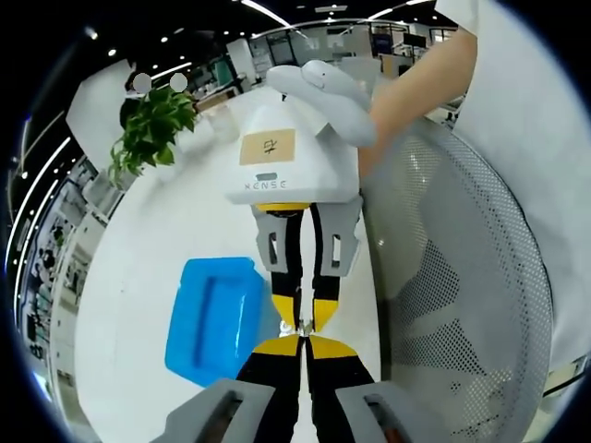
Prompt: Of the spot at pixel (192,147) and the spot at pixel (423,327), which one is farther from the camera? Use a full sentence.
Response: Of the two, the spot at pixel (423,327) and the spot at pixel (192,147), the farther is the spot at pixel (192,147).

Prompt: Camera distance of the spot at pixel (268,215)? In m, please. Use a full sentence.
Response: In camera coordinates, the spot at pixel (268,215) has a depth of 0.149 meters.

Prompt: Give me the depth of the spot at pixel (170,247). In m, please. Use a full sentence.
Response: From the viewpoint of this photo, the spot at pixel (170,247) is 0.362 meters away.

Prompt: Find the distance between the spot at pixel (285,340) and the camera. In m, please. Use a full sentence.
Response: In this image, the depth of the spot at pixel (285,340) is roughly 0.095 meters.

